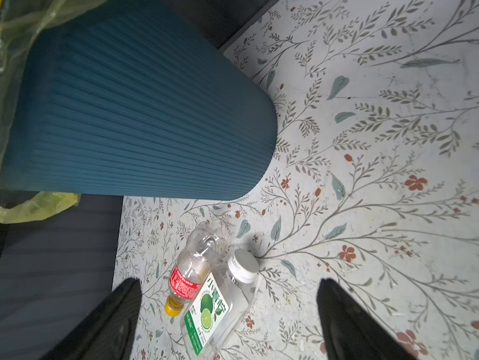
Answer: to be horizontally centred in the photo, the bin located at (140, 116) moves right.
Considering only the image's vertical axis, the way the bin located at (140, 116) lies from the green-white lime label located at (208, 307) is up.
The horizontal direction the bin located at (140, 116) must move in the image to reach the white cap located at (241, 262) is right.
